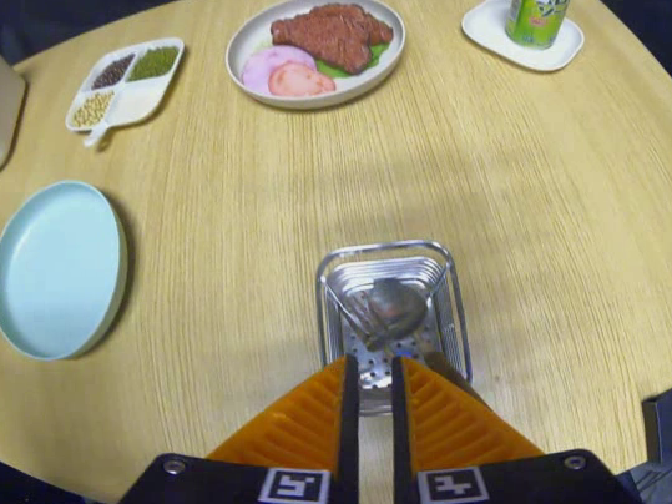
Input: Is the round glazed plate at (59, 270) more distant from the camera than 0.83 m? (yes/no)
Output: No.
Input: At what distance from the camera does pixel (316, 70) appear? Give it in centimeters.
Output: 39.3 cm.
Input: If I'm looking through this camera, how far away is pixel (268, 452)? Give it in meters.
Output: 0.092 m.
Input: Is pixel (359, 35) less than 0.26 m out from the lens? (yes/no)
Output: No.
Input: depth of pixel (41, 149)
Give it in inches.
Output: 17.7 in.
